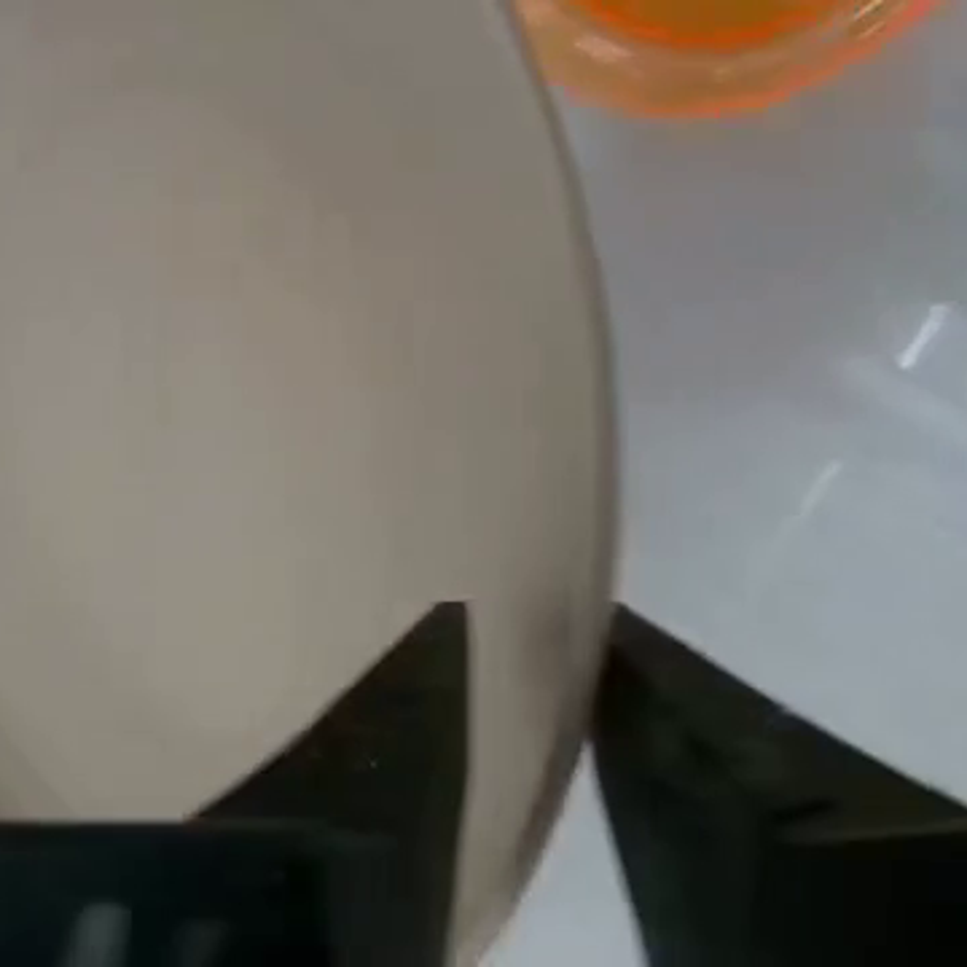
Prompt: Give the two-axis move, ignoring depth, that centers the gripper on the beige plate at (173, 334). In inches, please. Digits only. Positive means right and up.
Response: (-2.3, 1.2)

